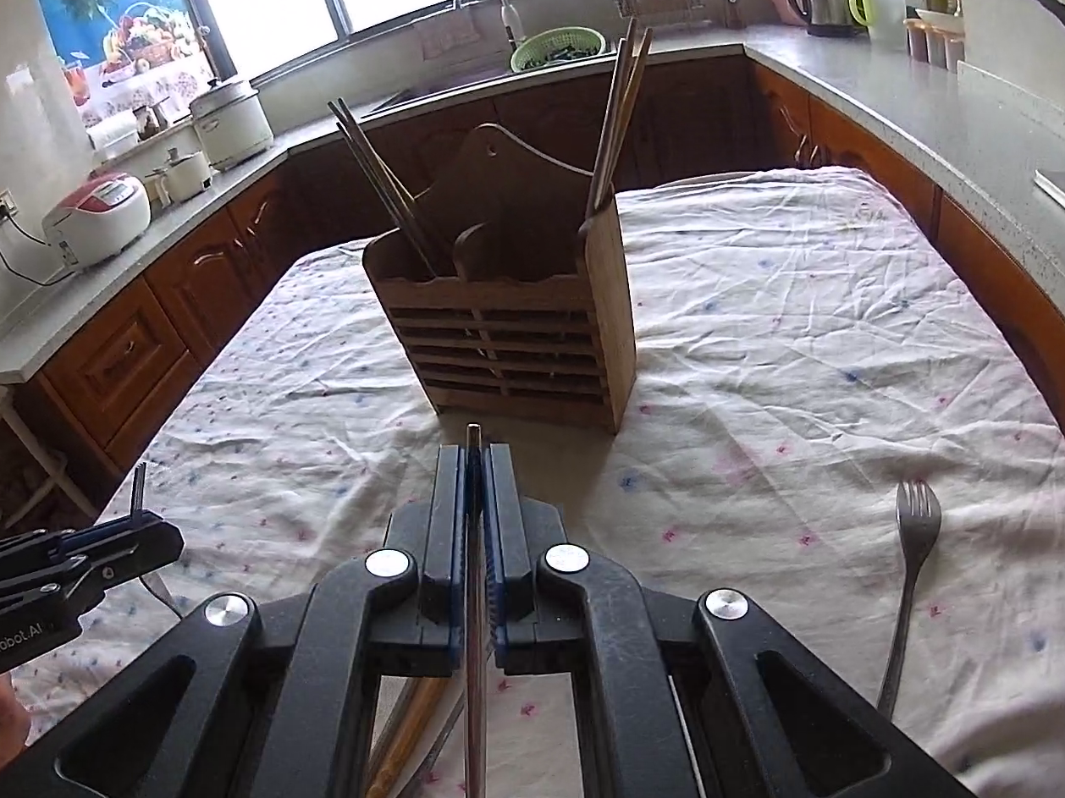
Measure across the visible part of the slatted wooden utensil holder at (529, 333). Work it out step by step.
Physical size ≈ 18.2 cm
Opposite edges: (488, 412), (518, 140)
Size in pixels = √((518 − 488)² + (412 − 140)²) = 274 px
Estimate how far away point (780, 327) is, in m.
0.341
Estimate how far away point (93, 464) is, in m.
0.921
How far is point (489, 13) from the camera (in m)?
1.678
